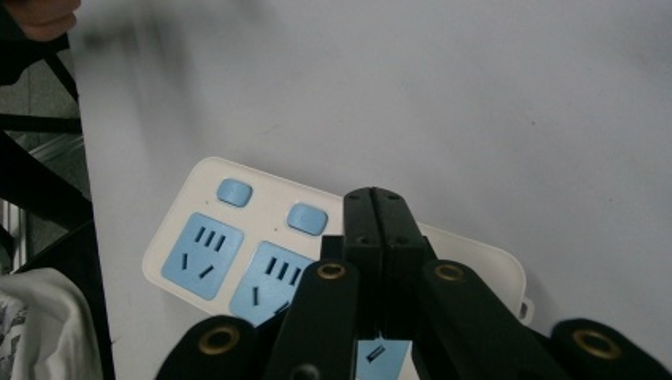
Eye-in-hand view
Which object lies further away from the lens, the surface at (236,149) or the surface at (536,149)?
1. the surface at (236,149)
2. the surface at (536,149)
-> 1. the surface at (236,149)
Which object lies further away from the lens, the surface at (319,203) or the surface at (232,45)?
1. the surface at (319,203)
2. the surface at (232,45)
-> 2. the surface at (232,45)
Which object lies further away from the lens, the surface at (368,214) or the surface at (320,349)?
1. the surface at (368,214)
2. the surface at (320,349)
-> 1. the surface at (368,214)
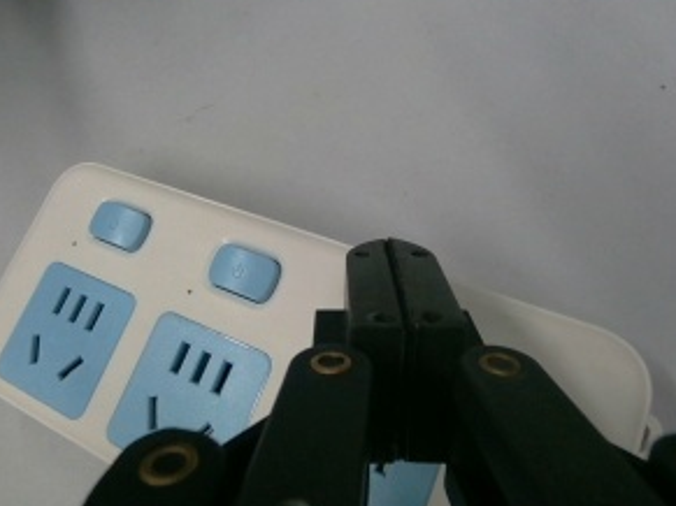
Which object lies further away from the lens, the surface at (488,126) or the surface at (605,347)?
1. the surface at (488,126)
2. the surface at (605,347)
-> 1. the surface at (488,126)
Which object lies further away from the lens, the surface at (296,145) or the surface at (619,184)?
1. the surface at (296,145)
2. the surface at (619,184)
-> 1. the surface at (296,145)
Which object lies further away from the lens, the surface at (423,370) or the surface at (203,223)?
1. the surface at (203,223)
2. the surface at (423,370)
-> 1. the surface at (203,223)
